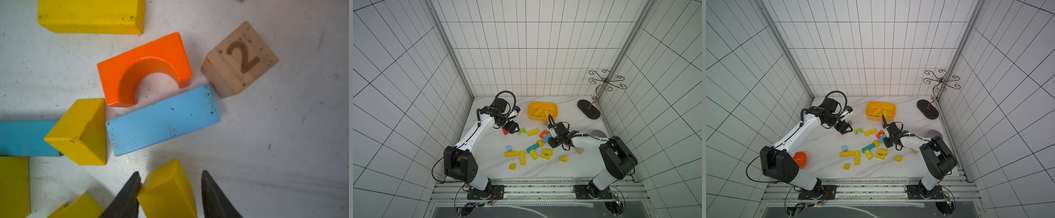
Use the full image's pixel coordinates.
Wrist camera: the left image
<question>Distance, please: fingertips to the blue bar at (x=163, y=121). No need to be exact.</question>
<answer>Approximately 4 centimeters.</answer>
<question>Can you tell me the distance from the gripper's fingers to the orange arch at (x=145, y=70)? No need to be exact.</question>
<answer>Approximately 8 centimeters.</answer>
